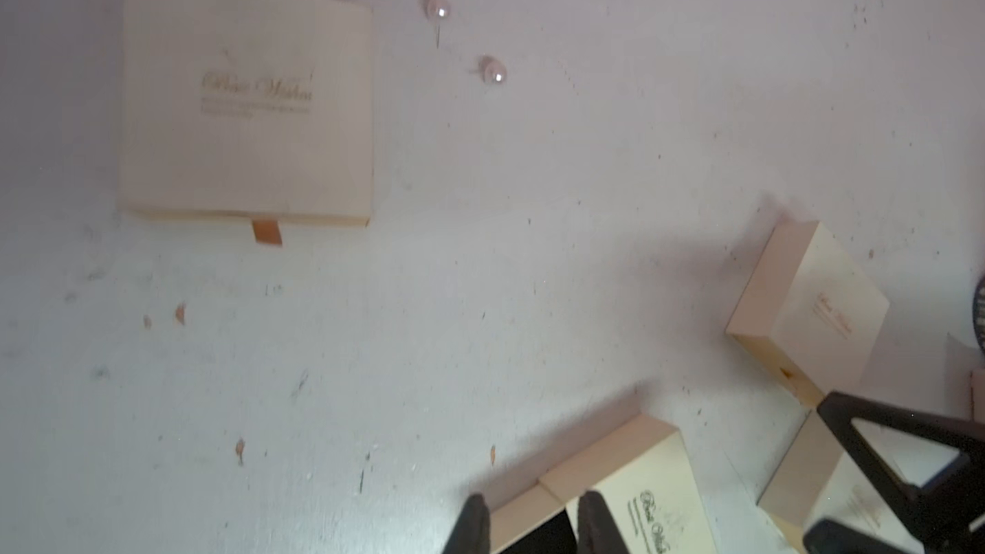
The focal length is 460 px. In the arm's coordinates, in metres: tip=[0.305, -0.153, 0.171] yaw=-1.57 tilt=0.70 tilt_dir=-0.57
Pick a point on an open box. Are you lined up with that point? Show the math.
Open box: pixel (642, 502)
Spot straight below the gripper: (402, 398)
Offset right in the picture ≈ 0.124 m
Offset up in the picture ≈ -0.056 m
Picture right, in the arm's axes = (cos(yaw), sin(yaw)) = (cos(-1.57), sin(-1.57)) = (0.001, -1.000)
Picture up, in the arm's axes = (-sin(yaw), cos(yaw)) = (1.000, 0.001)
Move = offset right × picture right + offset up × picture up = 0.124 × (0.001, -1.000) + (-0.056) × (1.000, 0.001) = (-0.056, -0.124) m
Goal = tip + move = (0.305, -0.153) + (-0.056, -0.124) = (0.249, -0.277) m
Length of the move = √((-0.056)² + (-0.124)²) = 0.136 m
Lined up (within 0.02 m)? 0.136 ≥ 0.02, so no
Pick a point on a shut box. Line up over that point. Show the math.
Shut box: pixel (247, 86)
Spot straight below the gripper: (402, 398)
Offset right in the picture ≈ -0.071 m
Offset up in the picture ≈ 0.128 m
Picture right, in the arm's axes = (cos(yaw), sin(yaw)) = (cos(-1.57), sin(-1.57)) = (0.001, -1.000)
Picture up, in the arm's axes = (-sin(yaw), cos(yaw)) = (1.000, 0.001)
Move = offset right × picture right + offset up × picture up = -0.071 × (0.001, -1.000) + 0.128 × (1.000, 0.001) = (0.128, 0.071) m
Goal = tip + move = (0.305, -0.153) + (0.128, 0.071) = (0.433, -0.082) m
Length of the move = √(0.128² + 0.071²) = 0.146 m
Lined up before moving (within 0.02 m)? 0.146 ≥ 0.02, so no
